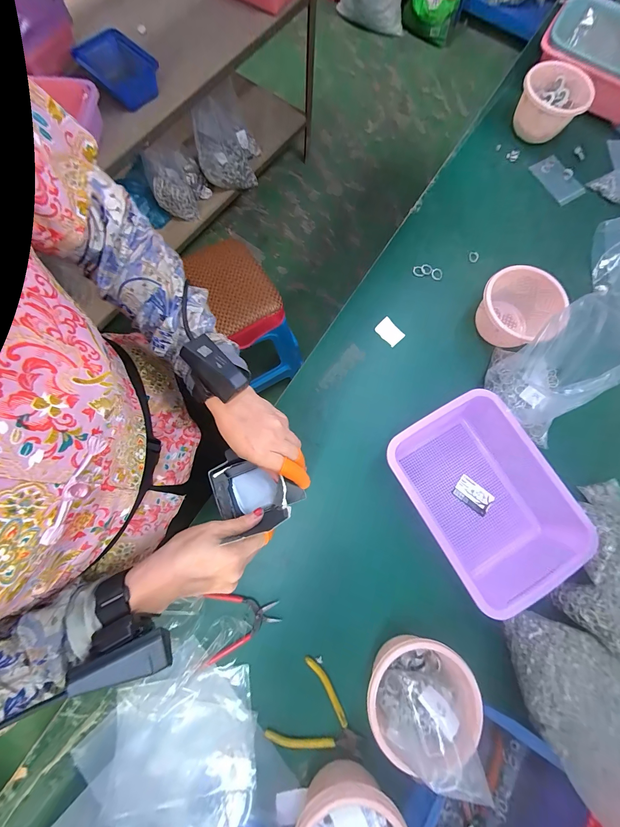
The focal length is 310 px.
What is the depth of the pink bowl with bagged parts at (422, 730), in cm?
43.4
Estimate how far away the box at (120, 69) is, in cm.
90.7
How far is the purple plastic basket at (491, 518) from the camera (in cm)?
51.9
